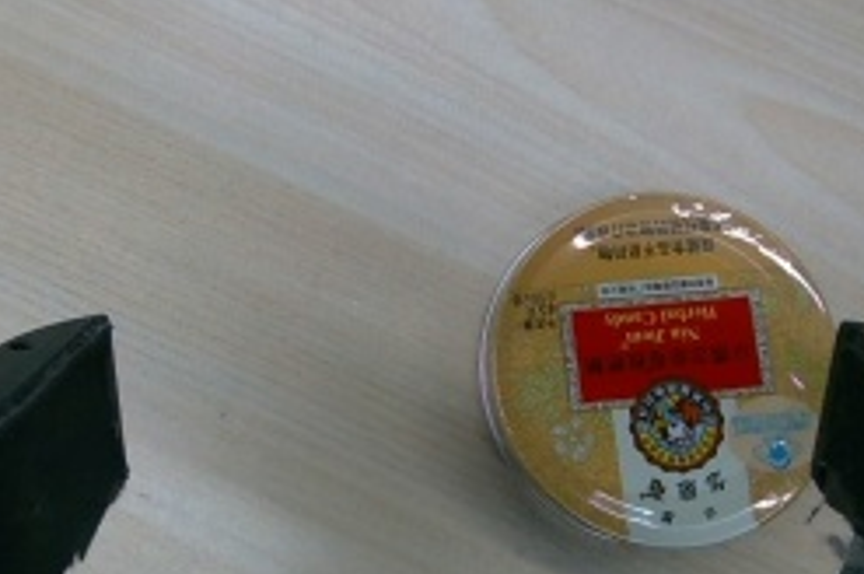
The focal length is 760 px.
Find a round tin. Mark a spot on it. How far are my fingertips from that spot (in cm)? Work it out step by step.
Where the fingertips would meet: pixel (457, 344), depth ≈ 11.2 cm
Round tin: pixel (659, 334), depth ≈ 14.8 cm
Forward = object depth − fingertip depth = 14.8 − 11.2 = 3.6 cm
Right of the fingertips ≈ 4.2 cm
Down from the fingertips ≈ 0.0 cm
Straight-line distance = √(forward² + right² + down²) = √(3.6² + 4.2² + 0.0²) = 5.5 cm
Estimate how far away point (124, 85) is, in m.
0.18
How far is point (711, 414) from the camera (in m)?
0.15
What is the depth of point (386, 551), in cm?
16.3
